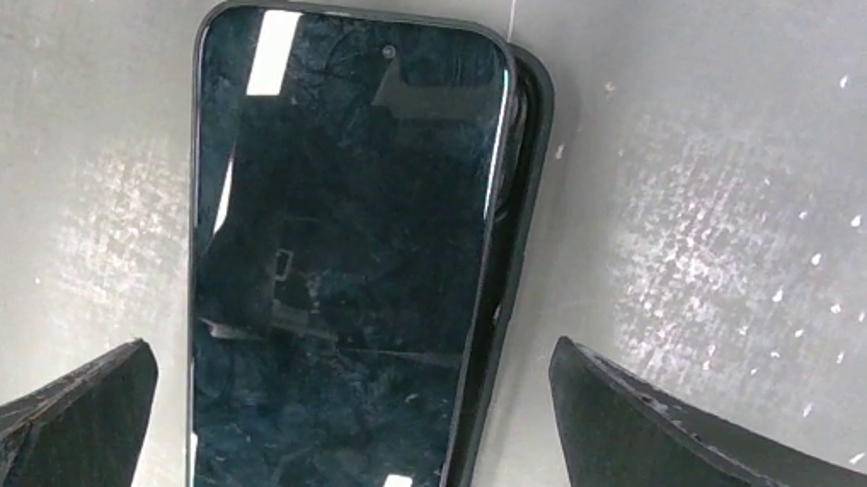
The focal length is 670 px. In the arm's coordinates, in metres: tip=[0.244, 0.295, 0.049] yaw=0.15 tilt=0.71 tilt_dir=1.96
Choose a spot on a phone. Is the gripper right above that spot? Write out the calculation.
Phone: at (360, 137)
Where the gripper would land: (365, 337)
Gap right in the picture ~ -0.001 m
Gap up in the picture ~ 0.048 m
Picture right, in the arm's axes = (cos(yaw), sin(yaw)) = (cos(0.15), sin(0.15)) = (0.989, 0.149)
Picture up, in the arm's axes = (-sin(yaw), cos(yaw)) = (-0.149, 0.989)
Move = gap right * picture right + gap up * picture up = -0.001 * (0.989, 0.149) + 0.048 * (-0.149, 0.989) = (-0.008, 0.047) m
New position = tip + move = (0.244, 0.295) + (-0.008, 0.047) = (0.236, 0.342) m
Distance to move = sqrt((-0.008)**2 + 0.047**2) = 0.048 m
Lined up (within 0.02 m)? 0.048 >= 0.02, so no
